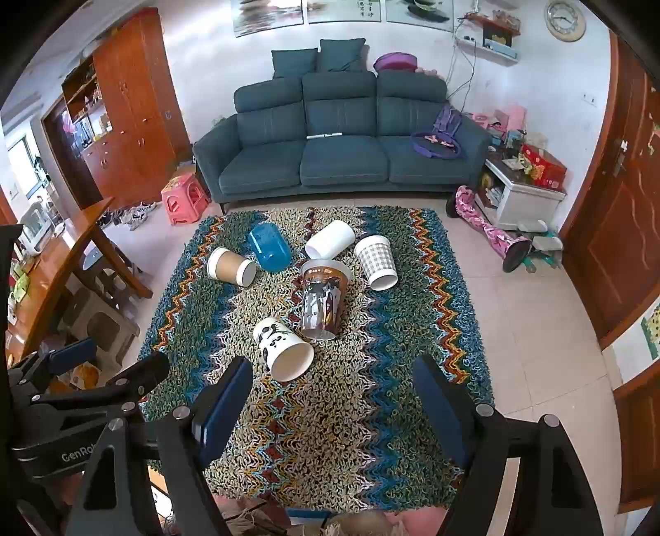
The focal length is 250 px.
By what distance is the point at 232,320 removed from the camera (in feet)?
1.462

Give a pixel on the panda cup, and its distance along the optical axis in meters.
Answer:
(283, 349), 0.326 meters

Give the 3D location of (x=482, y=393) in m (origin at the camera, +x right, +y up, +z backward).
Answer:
(0.233, -0.162, -0.330)

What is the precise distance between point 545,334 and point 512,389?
418 mm

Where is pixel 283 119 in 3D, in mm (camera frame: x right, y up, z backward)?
(-402, 1350, -1642)

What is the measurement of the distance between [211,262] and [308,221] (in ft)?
0.844

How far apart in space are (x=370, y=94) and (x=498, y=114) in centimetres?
122.9

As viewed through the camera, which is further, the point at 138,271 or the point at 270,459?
the point at 138,271

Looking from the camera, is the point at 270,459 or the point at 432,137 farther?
the point at 432,137

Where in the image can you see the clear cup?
(323, 301)

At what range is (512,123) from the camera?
1418mm

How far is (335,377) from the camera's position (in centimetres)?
37.3

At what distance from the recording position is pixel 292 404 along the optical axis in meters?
0.348

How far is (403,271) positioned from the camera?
1.616 ft

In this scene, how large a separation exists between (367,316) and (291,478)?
291 mm

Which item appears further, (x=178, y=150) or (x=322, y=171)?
(x=178, y=150)

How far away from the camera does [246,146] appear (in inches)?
70.05

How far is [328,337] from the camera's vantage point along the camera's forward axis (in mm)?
398

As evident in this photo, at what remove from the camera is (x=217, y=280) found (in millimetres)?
505
